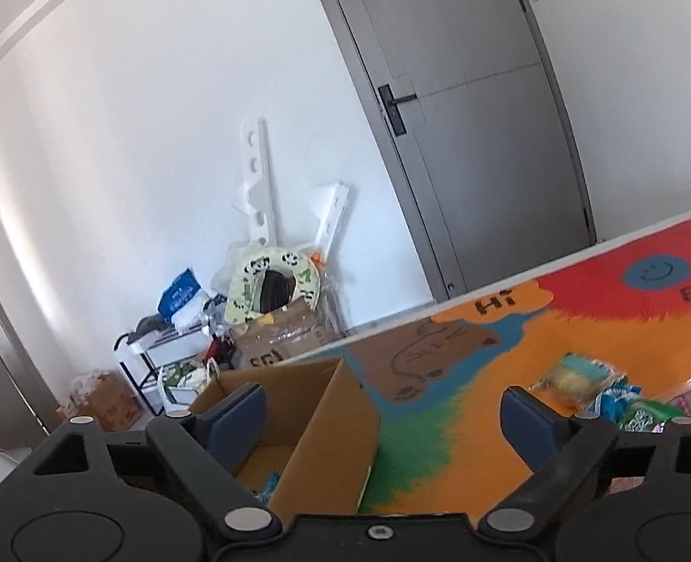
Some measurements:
(1) Give the 3D distance separating the spot at (x=645, y=330) and the spot at (x=288, y=25). Answer in a sentence.
Solution: The segment joining the spot at (x=645, y=330) and the spot at (x=288, y=25) has a length of 179 cm.
(2) Tell me how far into the scene the spot at (x=288, y=25) sits, measured from the camera. Answer in a sentence.
Solution: The distance between the lens and the spot at (x=288, y=25) is 165 cm.
(3) What's the z-distance of the spot at (x=157, y=146) from the camera? Answer in a sentence.
Solution: From the lens, the spot at (x=157, y=146) is about 185 cm away.
(4) Depth-wise, the spot at (x=451, y=271) or the spot at (x=353, y=7): which comes first? Answer in a sentence.
Solution: In this photo, of the spot at (x=451, y=271) and the spot at (x=353, y=7), the one closer to the camera is the spot at (x=353, y=7).
(5) The spot at (x=645, y=330) is how far from the camera? Answer in a sentence.
Solution: From the lens, the spot at (x=645, y=330) is about 36 cm away.
(6) Could you estimate how far the spot at (x=150, y=361) is from the camera? Answer in a sentence.
Solution: Along the camera's viewing axis, the spot at (x=150, y=361) is 221 cm out.
